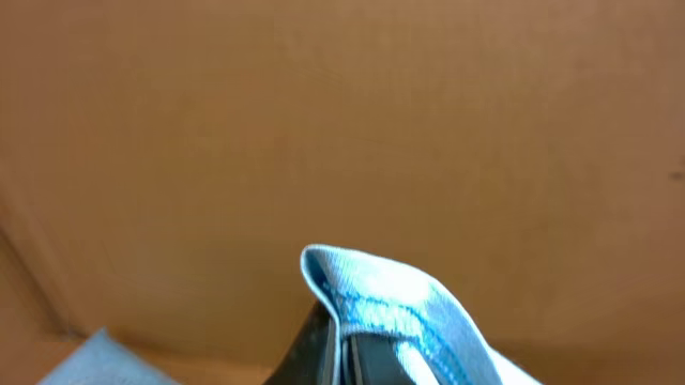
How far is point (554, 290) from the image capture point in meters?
0.526

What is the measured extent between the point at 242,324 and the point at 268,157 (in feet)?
1.155

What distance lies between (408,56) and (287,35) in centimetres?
12.7

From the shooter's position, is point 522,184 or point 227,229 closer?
point 522,184

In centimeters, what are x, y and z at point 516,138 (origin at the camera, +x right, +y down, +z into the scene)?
(20.0, -6.3, 40.1)

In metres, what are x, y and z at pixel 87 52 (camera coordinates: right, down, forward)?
(-0.285, -0.156, 0.382)

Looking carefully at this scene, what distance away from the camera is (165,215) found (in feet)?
1.641

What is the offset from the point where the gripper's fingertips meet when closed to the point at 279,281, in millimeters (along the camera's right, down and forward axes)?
(-101, 108, 461)

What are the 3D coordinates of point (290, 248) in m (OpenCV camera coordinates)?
(-0.079, 0.082, 0.515)

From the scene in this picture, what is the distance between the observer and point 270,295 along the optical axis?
576 millimetres

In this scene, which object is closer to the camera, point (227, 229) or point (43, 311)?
point (227, 229)

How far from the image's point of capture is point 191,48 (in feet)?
1.215

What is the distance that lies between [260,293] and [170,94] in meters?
0.336

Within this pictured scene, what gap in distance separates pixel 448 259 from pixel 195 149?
0.378 m

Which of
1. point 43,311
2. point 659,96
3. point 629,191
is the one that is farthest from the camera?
point 43,311

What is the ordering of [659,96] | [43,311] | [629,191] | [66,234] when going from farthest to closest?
[43,311] → [66,234] → [629,191] → [659,96]

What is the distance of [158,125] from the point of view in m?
0.422

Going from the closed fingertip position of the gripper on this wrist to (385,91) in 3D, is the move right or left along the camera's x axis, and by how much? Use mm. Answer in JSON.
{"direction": "right", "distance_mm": 47}

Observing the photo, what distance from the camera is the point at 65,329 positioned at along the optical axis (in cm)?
69.3

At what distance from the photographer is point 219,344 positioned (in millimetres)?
665

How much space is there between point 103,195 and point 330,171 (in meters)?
0.331

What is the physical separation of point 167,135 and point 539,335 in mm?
650

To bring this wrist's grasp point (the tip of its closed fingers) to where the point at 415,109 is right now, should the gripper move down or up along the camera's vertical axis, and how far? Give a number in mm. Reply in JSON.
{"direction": "up", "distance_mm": 127}

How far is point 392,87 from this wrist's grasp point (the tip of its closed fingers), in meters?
0.324

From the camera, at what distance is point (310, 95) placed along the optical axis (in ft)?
1.276

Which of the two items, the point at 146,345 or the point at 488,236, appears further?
the point at 146,345

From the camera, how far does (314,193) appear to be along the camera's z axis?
18.04 inches
